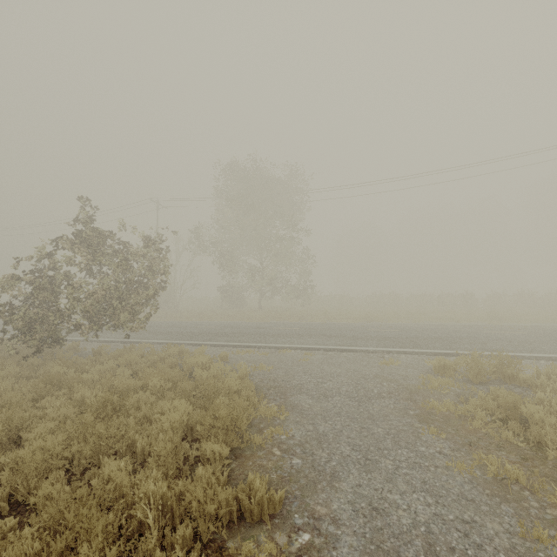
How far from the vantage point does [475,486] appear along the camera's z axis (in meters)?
3.76

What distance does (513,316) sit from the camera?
18.2m

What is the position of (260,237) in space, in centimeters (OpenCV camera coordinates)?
(-165, -382, 2570)

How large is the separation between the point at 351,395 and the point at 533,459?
3.34 m

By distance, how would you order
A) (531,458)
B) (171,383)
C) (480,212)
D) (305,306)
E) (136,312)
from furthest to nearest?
(480,212) > (305,306) > (136,312) > (171,383) > (531,458)

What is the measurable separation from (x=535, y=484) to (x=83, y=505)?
569cm

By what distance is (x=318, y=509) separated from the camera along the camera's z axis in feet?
11.4

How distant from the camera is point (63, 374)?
8133 millimetres

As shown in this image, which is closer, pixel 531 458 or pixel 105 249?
pixel 531 458

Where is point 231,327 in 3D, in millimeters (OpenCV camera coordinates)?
(-2688, 2839, 16078)

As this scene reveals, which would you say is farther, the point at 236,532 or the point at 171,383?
the point at 171,383

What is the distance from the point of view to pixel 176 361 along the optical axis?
9141 millimetres

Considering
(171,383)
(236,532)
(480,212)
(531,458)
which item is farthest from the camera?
(480,212)

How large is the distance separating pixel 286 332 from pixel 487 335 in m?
8.69

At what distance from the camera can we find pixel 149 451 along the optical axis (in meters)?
4.54

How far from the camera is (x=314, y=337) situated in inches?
497

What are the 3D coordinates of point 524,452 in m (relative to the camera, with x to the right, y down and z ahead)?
(3.95, 2.80, 4.47)

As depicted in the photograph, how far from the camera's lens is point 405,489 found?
3754mm

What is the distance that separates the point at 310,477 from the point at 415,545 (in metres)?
1.48

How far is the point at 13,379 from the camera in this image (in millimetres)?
7289

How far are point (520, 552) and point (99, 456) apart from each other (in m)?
5.57

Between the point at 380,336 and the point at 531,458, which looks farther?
the point at 380,336
